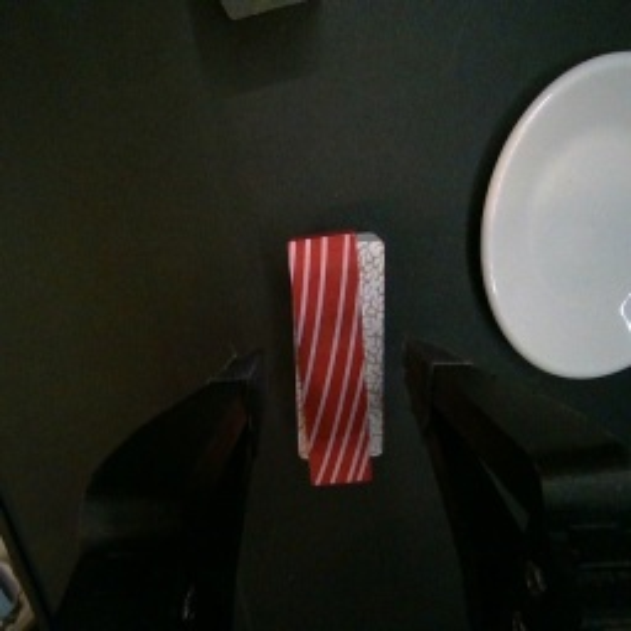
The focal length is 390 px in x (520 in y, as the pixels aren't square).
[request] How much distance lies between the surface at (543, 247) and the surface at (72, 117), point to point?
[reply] 215 millimetres
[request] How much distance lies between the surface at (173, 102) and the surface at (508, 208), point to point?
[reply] 151 millimetres
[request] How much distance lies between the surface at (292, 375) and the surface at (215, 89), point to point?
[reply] 103 millimetres
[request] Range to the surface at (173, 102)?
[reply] 168 millimetres
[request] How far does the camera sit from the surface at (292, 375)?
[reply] 189 millimetres
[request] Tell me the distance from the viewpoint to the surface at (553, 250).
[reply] 175 millimetres
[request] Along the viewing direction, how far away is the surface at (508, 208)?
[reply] 169 millimetres
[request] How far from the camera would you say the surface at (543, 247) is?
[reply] 175 millimetres
